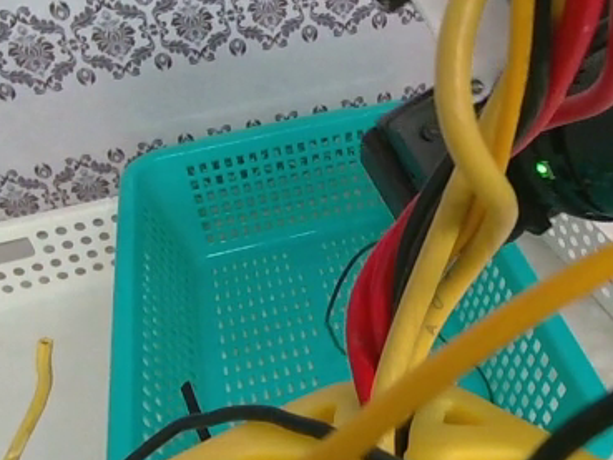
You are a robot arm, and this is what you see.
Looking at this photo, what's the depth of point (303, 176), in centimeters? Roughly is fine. That's 58cm.
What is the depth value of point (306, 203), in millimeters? It's about 599mm away.
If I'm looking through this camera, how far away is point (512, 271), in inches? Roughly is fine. Approximately 16in.
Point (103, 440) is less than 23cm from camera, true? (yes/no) No
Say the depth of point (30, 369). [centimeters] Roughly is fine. The depth is 55cm.
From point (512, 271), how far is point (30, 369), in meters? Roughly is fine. Straight line: 0.38m.
